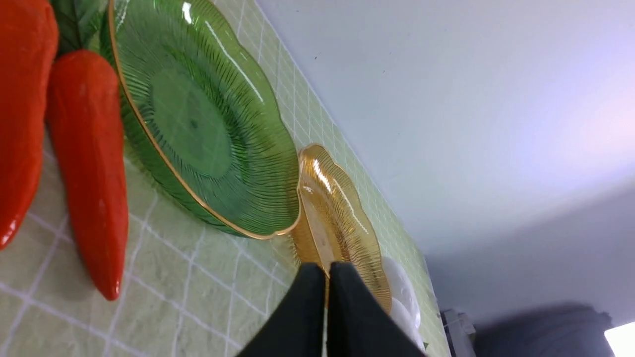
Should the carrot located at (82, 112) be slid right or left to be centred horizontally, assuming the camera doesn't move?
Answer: right
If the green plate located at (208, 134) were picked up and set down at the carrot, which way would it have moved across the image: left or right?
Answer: left
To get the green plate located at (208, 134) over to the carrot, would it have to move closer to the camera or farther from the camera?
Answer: closer
